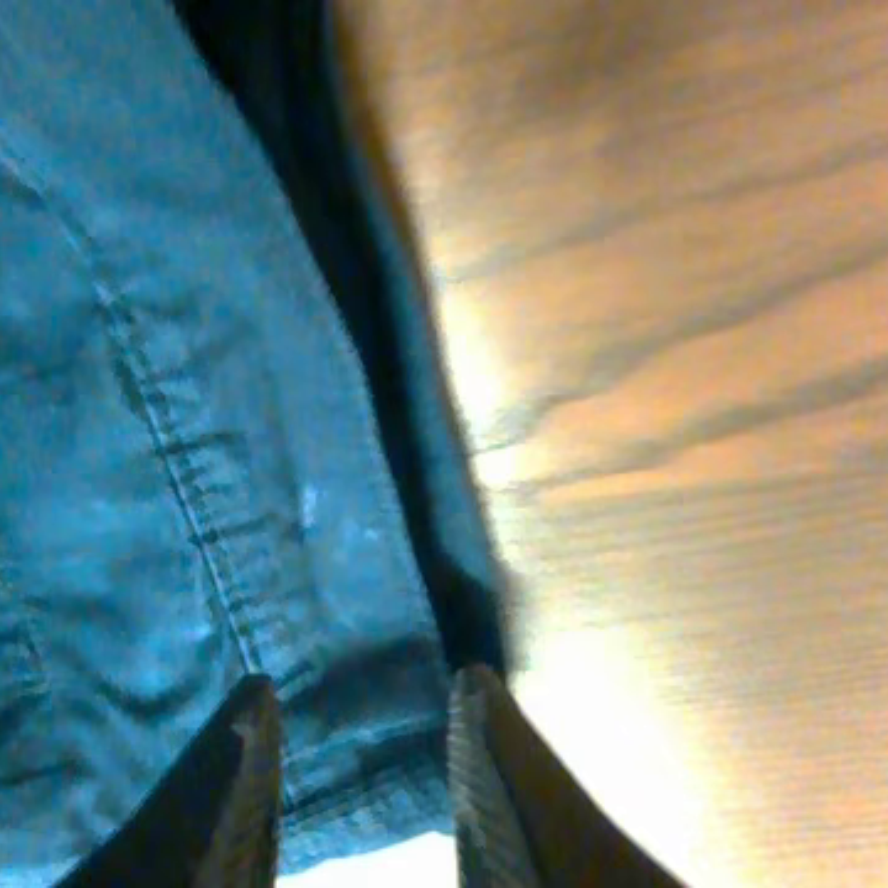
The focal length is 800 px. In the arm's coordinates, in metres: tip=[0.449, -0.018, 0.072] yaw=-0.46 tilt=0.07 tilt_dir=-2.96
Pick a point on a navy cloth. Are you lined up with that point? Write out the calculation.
Navy cloth: at (25, 479)
Spot straight below the gripper: (383, 437)
Gap right in the picture ≈ -0.077 m
Gap up in the picture ≈ -0.013 m
Picture right, in the arm's axes = (cos(yaw), sin(yaw)) = (cos(-0.46), sin(-0.46)) = (0.896, -0.444)
Picture up, in the arm's axes = (-sin(yaw), cos(yaw)) = (0.444, 0.896)
Move = gap right · picture right + gap up · picture up = -0.077 · (0.896, -0.444) + (-0.013) · (0.444, 0.896) = (-0.075, 0.023) m
New position = tip + move = (0.449, -0.018) + (-0.075, 0.023) = (0.374, 0.005) m
Distance to move = √((-0.075)² + 0.023²) = 0.078 m
Lined up (within 0.02 m)? 0.078 ≥ 0.02, so no
